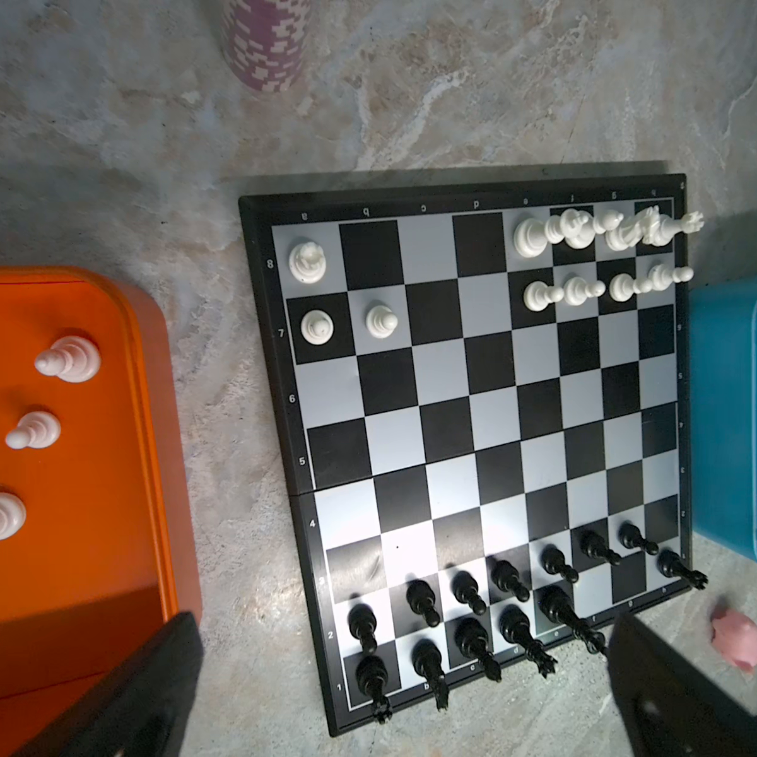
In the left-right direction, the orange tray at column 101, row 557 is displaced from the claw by 14.8 centimetres left.
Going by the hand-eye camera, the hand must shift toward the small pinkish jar up.
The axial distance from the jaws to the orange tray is 9.5 centimetres.
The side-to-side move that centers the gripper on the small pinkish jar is 5.5 centimetres left.
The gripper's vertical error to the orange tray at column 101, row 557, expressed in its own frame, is 7.7 centimetres down.
